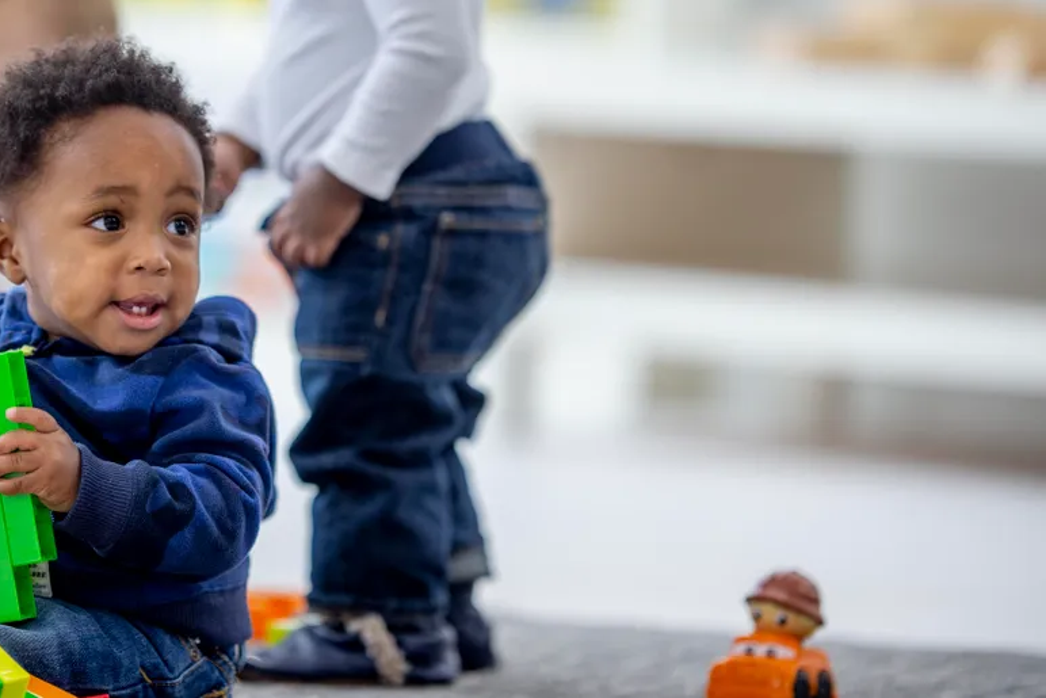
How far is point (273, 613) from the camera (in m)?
3.290
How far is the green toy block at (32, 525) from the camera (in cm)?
264.4
